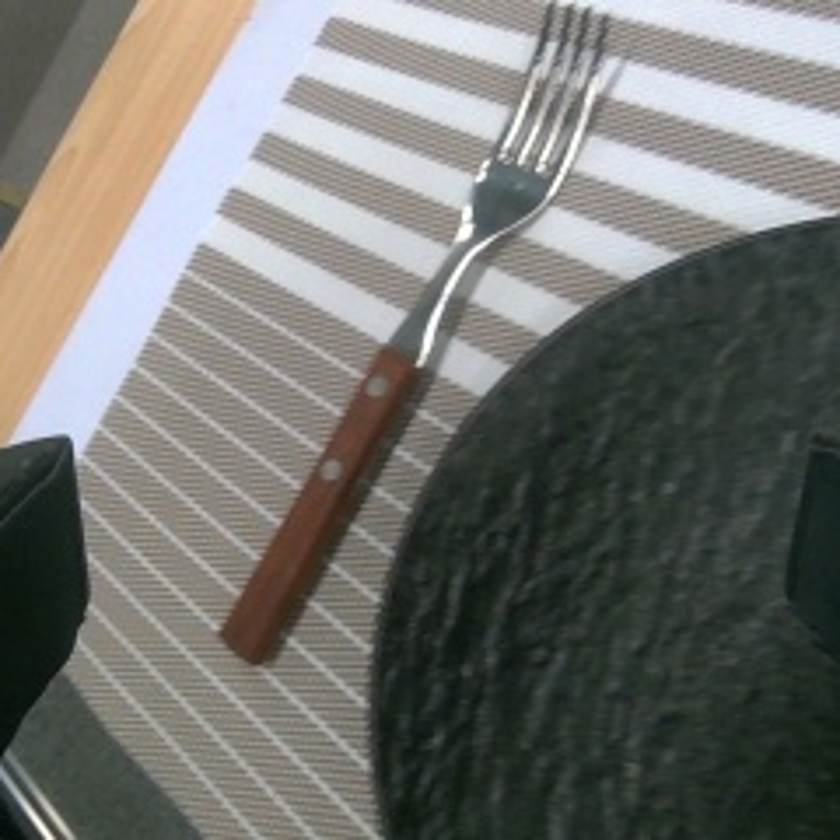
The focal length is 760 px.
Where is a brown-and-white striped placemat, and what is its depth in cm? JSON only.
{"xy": [796, 113], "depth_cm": 18.8}
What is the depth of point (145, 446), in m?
0.264
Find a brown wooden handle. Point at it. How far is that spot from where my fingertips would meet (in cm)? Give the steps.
Where the fingertips would meet: at (422, 470), depth ≈ 11.4 cm
Brown wooden handle: at (299, 551), depth ≈ 21.6 cm
Forward = object depth − fingertip depth = 21.6 − 11.4 = 10.2 cm
Right of the fingertips ≈ -2.6 cm
Down from the fingertips ≈ 3.0 cm
Straight-line distance = √(forward² + right² + down²) = √(10.2² + (-2.6)² + 3.0²) = 10.9 cm
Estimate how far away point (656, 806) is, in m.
0.162
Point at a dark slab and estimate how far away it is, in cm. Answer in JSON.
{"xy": [610, 701], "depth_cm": 16.9}
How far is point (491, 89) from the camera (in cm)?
22.9
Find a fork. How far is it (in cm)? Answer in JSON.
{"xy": [523, 169], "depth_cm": 21.9}
